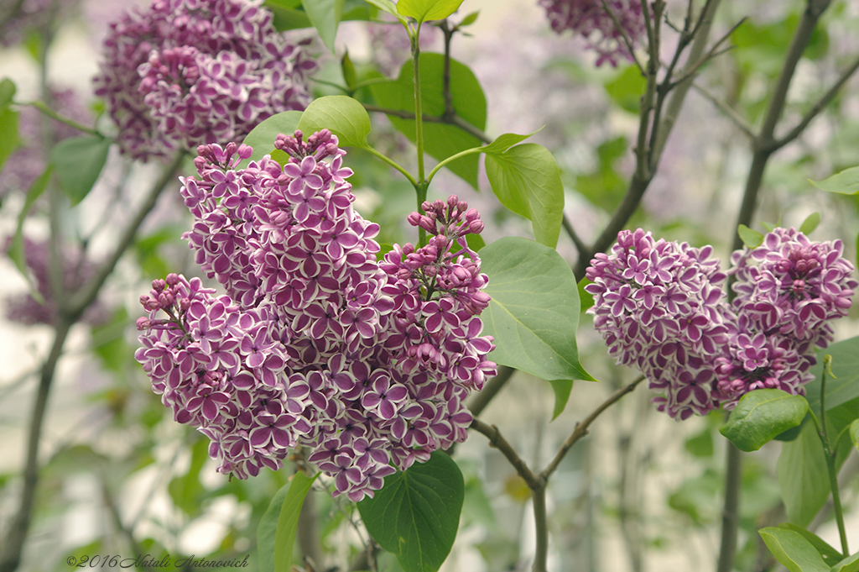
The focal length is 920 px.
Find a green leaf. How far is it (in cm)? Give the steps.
Pixel: (532, 309)
Endpoints: (507, 237), (554, 378)
Apparent size = √((554 − 507)² + (378 − 237)²) = 149 px
Physical size ≈ 6.3 cm
Depth = focal length × physical size / apparent size = 920 × 6.3 / 149 = 38.9 cm
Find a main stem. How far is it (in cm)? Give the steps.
Pixel: (419, 131)
Endpoints: (418, 23), (421, 244)
Apparent size = √((421 − 418)² + (244 − 23)²) = 221 px
Physical size ≈ 9.9 cm
Depth = focal length × physical size / apparent size = 920 × 9.9 / 221 = 41.2 cm
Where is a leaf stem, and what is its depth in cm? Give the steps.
Pixel: (831, 459)
Endpoints: (823, 358), (845, 558)
Apparent size = √((845 − 823)² + (558 − 358)²) = 201 px
Physical size ≈ 9.2 cm
Depth = focal length × physical size / apparent size = 920 × 9.2 / 201 = 42.1 cm
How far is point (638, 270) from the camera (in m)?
0.399
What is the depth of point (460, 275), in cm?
35.6
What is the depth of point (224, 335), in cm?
35.8
